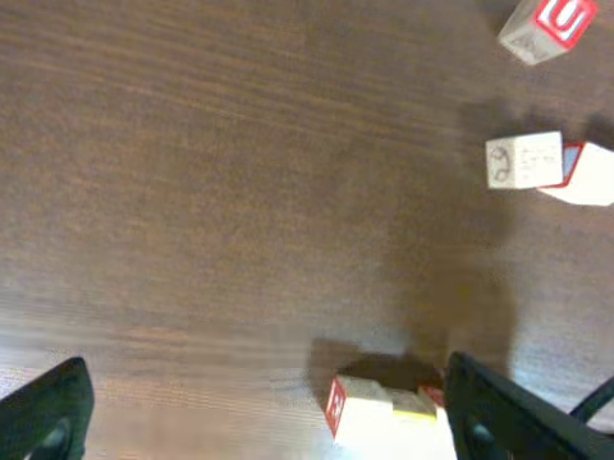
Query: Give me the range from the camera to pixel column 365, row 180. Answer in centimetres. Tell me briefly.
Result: Pixel column 365, row 180 has a depth from the camera of 27.0 centimetres.
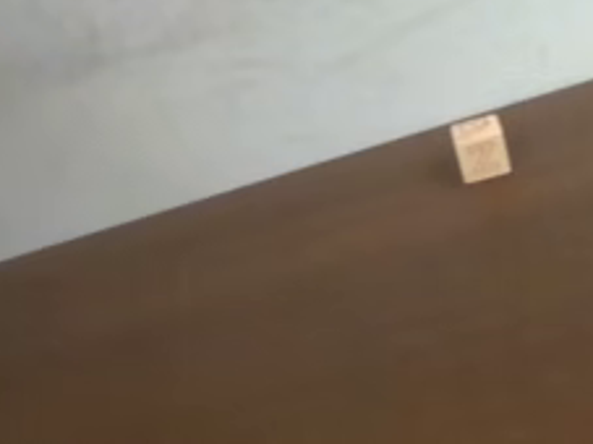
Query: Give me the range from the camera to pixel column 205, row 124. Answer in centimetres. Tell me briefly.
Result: Pixel column 205, row 124 has a depth from the camera of 62.2 centimetres.
